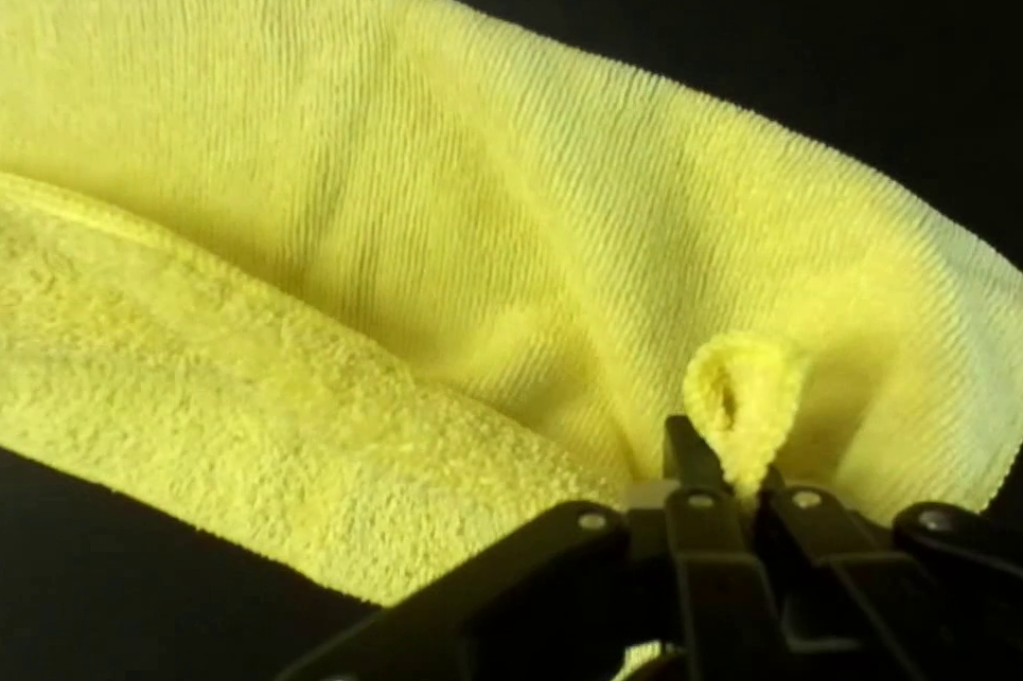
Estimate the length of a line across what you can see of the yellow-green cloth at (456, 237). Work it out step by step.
Physical span ~ 13.8 cm
Opposite edges: (327, 584), (532, 35)
Span in pixels = sqrt((532 - 327)**2 + (584 - 35)**2) = 586 px
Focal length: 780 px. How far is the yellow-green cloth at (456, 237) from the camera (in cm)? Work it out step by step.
Depth = focal length * physical span / span in pixels = 780 * 13.8 / 586 = 18.4 cm
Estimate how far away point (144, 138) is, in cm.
19.9
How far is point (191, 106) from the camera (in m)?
0.20
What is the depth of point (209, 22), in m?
0.19
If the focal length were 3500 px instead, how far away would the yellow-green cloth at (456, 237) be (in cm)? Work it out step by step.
Depth = focal length * physical span / span in pixels = 3500 * 13.8 / 586 = 82.4 cm
